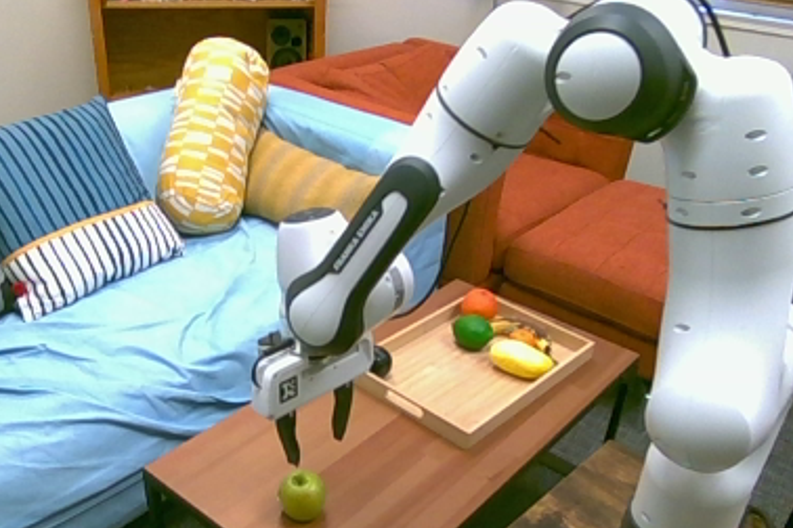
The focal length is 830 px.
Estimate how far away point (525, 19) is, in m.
0.75
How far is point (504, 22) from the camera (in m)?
0.76
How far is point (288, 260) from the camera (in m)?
1.02
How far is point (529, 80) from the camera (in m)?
0.76
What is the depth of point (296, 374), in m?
1.09
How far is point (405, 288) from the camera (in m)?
0.99
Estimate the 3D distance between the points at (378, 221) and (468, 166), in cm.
10.4
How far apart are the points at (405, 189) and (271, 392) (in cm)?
34.4
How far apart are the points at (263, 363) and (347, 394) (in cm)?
17.5
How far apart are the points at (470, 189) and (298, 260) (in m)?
0.25
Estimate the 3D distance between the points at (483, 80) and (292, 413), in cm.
50.5
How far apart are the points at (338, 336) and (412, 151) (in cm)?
21.4
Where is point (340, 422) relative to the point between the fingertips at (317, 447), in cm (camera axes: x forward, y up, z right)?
0.5, 3.6, 3.3
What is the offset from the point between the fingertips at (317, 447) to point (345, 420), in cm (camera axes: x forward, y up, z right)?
0.5, 3.9, 3.9
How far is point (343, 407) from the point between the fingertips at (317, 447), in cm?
6.8
